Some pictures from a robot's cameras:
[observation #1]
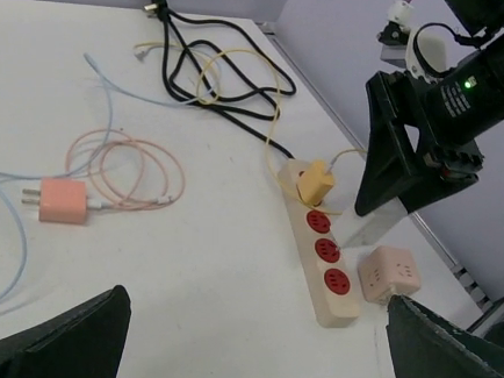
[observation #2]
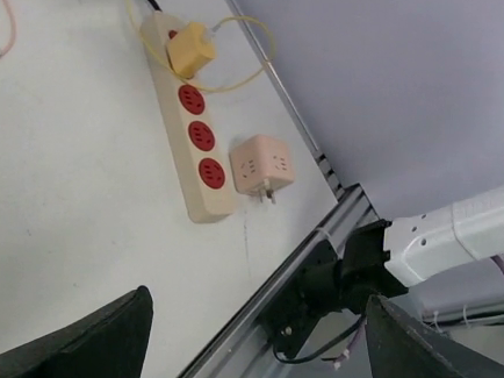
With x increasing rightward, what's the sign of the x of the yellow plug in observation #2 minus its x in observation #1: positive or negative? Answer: Negative
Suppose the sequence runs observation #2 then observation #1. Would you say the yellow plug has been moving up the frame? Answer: No
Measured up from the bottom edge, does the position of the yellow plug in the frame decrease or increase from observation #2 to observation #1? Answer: Decrease
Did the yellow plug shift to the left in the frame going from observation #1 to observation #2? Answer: Yes
